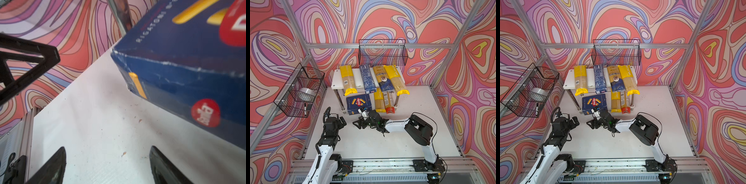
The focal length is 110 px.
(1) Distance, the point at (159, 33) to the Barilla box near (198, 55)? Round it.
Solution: Approx. 5cm.
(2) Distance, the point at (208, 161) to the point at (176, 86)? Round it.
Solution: Approx. 13cm.
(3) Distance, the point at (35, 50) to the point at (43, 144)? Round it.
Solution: Approx. 30cm.
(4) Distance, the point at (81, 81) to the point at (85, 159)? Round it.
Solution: Approx. 25cm.
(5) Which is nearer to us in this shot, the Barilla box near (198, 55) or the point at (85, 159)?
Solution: The Barilla box near (198, 55).
